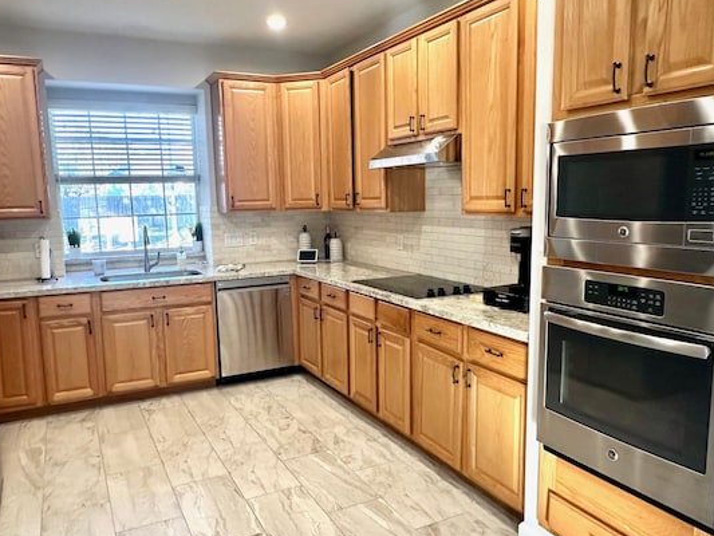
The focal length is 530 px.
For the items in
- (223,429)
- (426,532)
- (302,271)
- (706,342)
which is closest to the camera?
(706,342)

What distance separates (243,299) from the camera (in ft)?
13.7

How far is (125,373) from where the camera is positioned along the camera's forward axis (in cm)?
388

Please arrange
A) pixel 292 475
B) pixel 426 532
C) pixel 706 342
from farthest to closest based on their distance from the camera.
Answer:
pixel 292 475 → pixel 426 532 → pixel 706 342

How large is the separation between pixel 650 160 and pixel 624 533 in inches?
49.1

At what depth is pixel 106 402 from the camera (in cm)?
395

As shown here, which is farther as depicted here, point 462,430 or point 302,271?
point 302,271

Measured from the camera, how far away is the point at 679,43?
153 centimetres

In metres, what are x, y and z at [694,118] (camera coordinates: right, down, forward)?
(0.94, -0.42, 1.50)

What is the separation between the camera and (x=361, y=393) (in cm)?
355

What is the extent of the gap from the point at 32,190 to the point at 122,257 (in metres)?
0.99

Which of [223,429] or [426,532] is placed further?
[223,429]

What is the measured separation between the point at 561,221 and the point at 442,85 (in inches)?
53.0

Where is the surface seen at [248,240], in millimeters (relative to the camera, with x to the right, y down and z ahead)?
(-966, -245, 4743)

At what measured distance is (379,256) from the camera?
432cm

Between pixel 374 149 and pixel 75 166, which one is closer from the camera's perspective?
pixel 374 149

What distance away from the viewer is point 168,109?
4589 mm

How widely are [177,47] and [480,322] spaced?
3437 millimetres

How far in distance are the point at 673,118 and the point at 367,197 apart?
244 cm

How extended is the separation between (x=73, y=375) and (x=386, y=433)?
2214 millimetres

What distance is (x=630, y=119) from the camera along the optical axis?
1669mm

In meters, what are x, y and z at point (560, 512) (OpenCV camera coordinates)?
(0.78, 0.94, 2.08)

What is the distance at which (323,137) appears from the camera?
4.30m
